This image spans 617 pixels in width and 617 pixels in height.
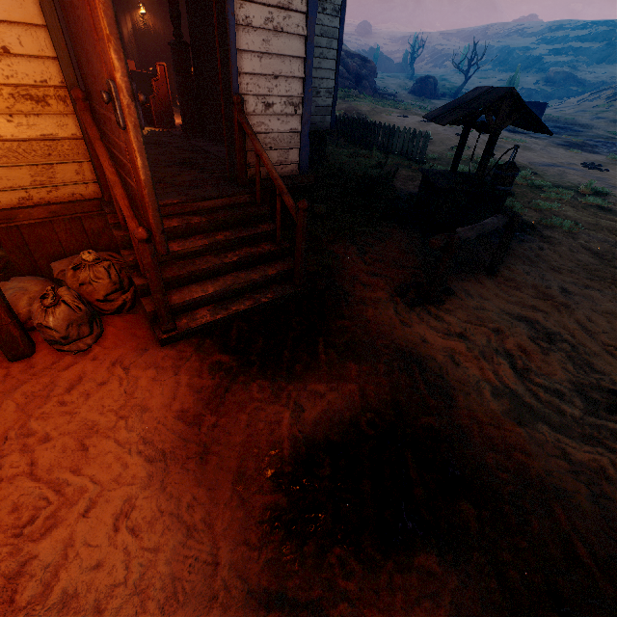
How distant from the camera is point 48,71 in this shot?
2803 millimetres

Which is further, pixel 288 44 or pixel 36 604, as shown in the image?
pixel 288 44

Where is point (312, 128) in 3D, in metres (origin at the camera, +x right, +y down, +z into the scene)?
(0.13, -5.30, 9.09)

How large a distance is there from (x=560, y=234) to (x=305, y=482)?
7.13 meters

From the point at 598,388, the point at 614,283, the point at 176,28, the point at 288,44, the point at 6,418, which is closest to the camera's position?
the point at 6,418

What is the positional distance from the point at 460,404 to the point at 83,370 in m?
3.39

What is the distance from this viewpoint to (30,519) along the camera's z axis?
6.15 ft

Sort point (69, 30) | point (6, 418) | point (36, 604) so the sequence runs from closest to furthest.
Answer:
point (36, 604)
point (6, 418)
point (69, 30)

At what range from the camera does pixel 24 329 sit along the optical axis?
9.28ft

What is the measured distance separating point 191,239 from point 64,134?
1509 mm

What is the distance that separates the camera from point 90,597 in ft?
5.28

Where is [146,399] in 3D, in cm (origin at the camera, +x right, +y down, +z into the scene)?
(-137, 77, 260)

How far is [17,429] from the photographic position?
91.1 inches

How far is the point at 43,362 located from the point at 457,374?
153 inches

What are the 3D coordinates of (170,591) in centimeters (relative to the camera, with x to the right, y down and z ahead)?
(-74, 152, 166)

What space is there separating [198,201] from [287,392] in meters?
2.55

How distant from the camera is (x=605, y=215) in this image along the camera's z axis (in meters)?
7.68

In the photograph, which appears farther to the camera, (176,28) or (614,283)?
(176,28)

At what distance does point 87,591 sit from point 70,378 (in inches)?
65.0

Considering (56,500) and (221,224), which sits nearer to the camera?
(56,500)

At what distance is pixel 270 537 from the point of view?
1879mm

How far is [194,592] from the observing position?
1658 mm

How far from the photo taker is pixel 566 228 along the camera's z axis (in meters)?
6.46
